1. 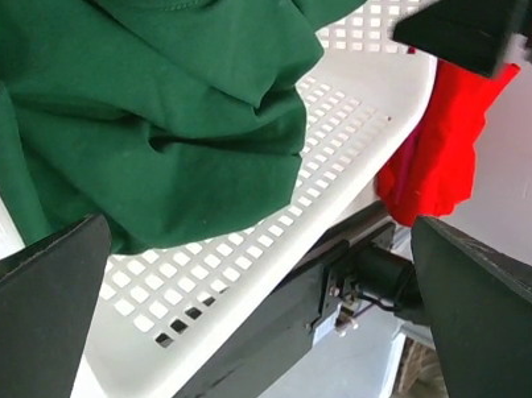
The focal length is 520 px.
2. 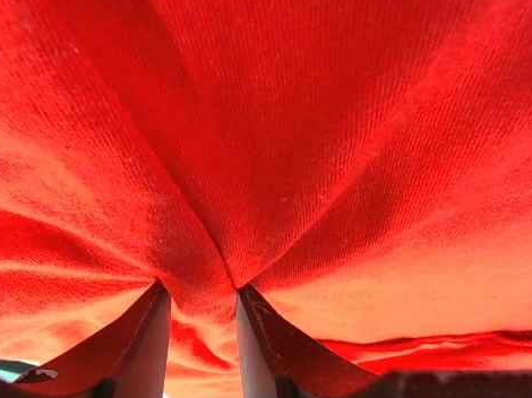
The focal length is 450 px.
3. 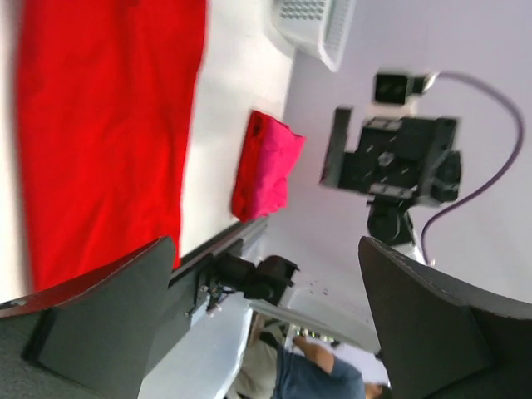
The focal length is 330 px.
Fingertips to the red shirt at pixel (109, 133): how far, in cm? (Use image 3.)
21.2 centimetres
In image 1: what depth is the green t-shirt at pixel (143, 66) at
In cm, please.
23.3 centimetres
